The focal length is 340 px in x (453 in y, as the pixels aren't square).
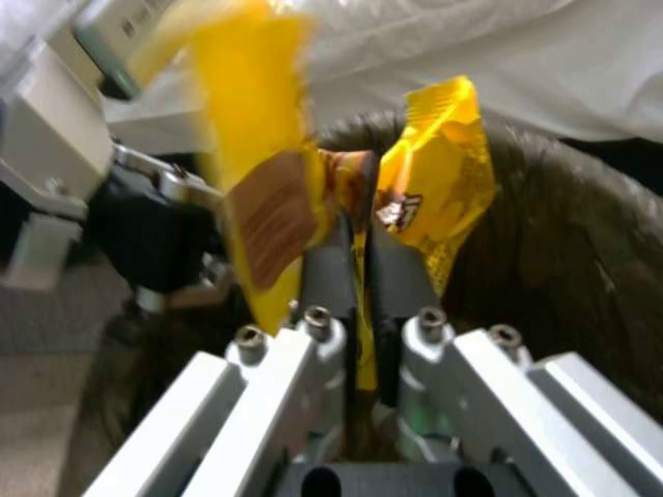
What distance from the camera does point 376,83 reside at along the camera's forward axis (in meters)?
0.475

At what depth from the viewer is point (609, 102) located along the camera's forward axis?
0.521 metres

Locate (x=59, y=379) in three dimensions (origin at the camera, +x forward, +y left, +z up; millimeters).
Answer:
(631, 520, -185)

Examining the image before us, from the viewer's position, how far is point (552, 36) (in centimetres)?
49.9

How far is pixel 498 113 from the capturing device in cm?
51.4

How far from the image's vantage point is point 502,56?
1.627ft

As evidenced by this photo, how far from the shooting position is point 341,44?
42.9cm

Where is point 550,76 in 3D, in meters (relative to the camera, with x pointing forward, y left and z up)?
(0.513, -0.333, 0.201)

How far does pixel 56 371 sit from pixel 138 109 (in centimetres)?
47.4

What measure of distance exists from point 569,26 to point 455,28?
0.630ft

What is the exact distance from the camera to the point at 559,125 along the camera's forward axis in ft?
1.744

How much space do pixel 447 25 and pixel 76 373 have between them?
2.594 ft

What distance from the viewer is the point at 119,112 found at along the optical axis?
43.0 centimetres

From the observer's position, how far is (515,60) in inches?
19.72

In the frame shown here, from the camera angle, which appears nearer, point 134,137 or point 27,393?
point 134,137

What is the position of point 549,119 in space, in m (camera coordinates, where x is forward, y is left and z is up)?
(0.529, -0.341, 0.156)

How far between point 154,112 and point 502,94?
1.631 ft

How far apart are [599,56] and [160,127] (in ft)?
2.130

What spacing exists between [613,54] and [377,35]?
381 mm

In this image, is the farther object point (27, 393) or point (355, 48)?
point (27, 393)
